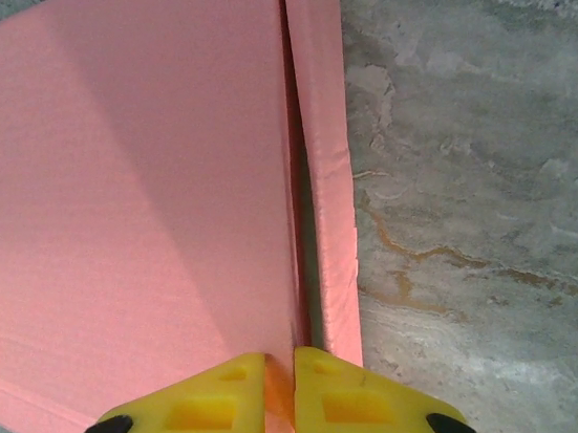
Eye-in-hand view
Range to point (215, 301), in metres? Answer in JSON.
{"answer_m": 0.12}
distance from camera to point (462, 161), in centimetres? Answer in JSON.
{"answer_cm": 11}
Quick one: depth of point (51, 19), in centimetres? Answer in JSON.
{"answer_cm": 12}
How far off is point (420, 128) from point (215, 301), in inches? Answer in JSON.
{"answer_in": 3}
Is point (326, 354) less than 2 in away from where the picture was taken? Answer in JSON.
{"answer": false}
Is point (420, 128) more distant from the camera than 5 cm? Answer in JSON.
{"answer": true}
